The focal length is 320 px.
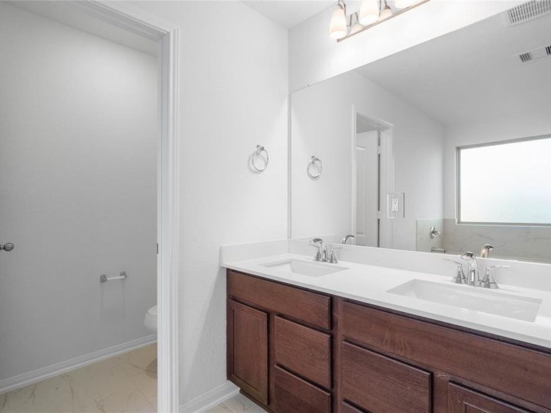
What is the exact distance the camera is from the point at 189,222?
5.82 ft

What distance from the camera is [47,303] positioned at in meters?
2.18

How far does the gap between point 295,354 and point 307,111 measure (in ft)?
5.12

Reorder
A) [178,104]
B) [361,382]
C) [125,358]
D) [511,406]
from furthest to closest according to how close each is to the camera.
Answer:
1. [125,358]
2. [178,104]
3. [361,382]
4. [511,406]

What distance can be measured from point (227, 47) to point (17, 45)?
1398 mm

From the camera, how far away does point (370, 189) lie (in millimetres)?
1923

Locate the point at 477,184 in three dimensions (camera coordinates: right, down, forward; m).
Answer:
(0.95, -0.10, 1.52)

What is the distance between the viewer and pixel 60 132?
225 centimetres

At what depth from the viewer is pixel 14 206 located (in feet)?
6.71

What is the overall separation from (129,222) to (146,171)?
0.46 metres

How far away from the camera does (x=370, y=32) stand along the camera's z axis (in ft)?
6.08

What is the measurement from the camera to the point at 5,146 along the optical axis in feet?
6.59

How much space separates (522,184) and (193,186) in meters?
1.58

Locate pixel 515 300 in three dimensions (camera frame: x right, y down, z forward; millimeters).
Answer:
(914, 359, 1235)

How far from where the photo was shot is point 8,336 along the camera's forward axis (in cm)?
201

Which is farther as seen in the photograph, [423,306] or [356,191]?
[356,191]

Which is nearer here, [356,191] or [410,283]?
[410,283]

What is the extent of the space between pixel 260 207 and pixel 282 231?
0.27 meters

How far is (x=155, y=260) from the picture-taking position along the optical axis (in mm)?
2746

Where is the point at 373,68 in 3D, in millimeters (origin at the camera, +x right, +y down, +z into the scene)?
(565, -797, 1850)

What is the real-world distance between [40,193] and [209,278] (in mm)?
1359

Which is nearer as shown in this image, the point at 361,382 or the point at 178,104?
the point at 361,382

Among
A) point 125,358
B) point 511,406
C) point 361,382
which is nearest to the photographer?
point 511,406
